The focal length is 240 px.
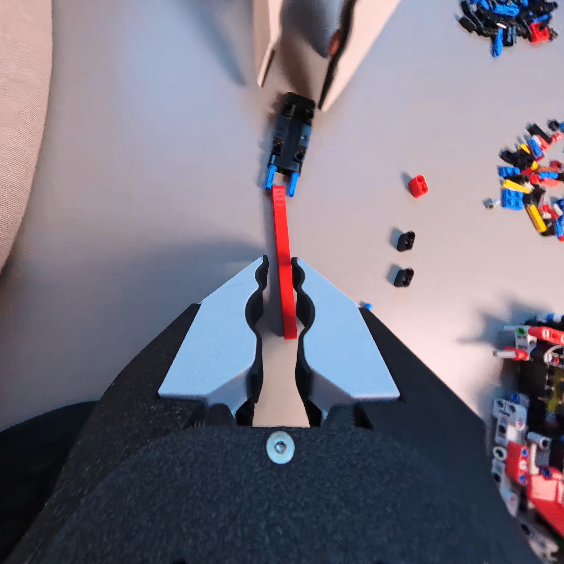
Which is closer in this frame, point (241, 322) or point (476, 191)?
point (241, 322)

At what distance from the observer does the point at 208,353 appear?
0.075 meters

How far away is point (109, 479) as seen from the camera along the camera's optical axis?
45 millimetres

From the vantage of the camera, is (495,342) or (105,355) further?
(495,342)

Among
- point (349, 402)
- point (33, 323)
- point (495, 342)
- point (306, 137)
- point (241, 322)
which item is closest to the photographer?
point (349, 402)

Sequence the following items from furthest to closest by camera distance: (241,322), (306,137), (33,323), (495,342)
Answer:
(495,342) > (306,137) > (33,323) > (241,322)

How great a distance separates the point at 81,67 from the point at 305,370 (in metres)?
0.224

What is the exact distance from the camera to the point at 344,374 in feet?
0.226

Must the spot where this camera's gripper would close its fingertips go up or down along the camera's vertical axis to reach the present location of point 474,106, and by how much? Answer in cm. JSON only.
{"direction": "up", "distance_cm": 13.6}

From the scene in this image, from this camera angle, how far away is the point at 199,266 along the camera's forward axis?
152 millimetres

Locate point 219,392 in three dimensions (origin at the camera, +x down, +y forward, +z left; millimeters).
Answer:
(30, 64, 17)

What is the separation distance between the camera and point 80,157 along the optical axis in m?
0.145

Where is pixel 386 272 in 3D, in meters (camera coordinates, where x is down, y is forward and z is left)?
(-0.007, 0.175, -0.077)

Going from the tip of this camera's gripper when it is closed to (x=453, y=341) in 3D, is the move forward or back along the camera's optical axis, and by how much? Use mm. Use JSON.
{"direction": "forward", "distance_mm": 26}

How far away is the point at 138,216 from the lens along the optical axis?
148 millimetres

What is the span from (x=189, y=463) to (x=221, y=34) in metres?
0.245

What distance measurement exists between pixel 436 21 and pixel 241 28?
17.1 cm

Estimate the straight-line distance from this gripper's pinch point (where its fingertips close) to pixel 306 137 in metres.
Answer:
0.089

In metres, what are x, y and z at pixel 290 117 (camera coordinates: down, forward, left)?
(-0.114, 0.165, -0.006)

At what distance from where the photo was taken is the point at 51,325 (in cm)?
13.4

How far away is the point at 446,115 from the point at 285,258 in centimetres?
18.7

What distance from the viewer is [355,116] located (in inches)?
7.16

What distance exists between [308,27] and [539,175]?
22.9 cm

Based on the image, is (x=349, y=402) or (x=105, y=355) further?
(x=105, y=355)

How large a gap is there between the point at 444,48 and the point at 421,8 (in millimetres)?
39

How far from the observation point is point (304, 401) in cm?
15.2

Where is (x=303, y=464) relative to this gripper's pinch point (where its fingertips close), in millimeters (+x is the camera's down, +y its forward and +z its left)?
(51, -106, -4)
